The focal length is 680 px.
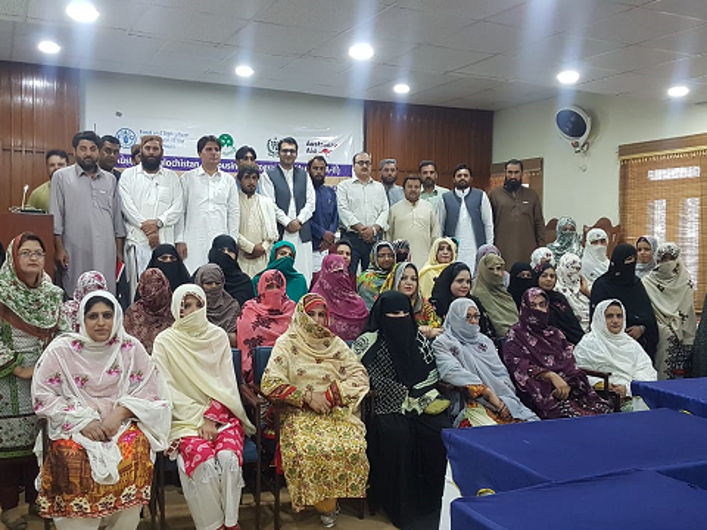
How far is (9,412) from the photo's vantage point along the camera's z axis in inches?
123

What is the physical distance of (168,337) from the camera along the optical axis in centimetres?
329

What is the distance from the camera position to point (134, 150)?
5.93 meters

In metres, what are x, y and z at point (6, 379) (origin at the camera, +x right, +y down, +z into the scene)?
(-1.58, 0.52, 3.14)

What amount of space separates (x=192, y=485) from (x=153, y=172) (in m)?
2.80

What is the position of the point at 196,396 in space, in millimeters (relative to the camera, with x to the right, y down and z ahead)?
(-736, 619, 3215)

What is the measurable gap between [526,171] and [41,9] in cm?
602

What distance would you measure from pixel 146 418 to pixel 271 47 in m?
3.68

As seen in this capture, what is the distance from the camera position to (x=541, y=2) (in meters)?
4.37

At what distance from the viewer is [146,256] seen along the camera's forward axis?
16.1 feet

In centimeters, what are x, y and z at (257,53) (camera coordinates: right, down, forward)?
(-82, -181, 585)

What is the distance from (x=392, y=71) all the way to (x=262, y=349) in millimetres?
3772

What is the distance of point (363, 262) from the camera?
597cm

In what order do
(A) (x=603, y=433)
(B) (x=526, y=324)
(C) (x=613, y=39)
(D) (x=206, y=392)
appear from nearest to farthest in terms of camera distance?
(A) (x=603, y=433) → (D) (x=206, y=392) → (B) (x=526, y=324) → (C) (x=613, y=39)

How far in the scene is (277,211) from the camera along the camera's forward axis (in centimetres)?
557

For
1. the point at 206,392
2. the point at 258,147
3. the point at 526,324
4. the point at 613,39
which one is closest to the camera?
the point at 206,392

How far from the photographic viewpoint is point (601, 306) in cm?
430

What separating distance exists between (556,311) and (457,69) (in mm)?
2857

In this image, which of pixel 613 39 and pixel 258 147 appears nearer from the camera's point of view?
pixel 613 39

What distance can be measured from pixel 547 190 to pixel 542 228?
194 cm

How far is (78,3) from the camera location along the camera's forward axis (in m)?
4.55

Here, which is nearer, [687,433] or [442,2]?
[687,433]
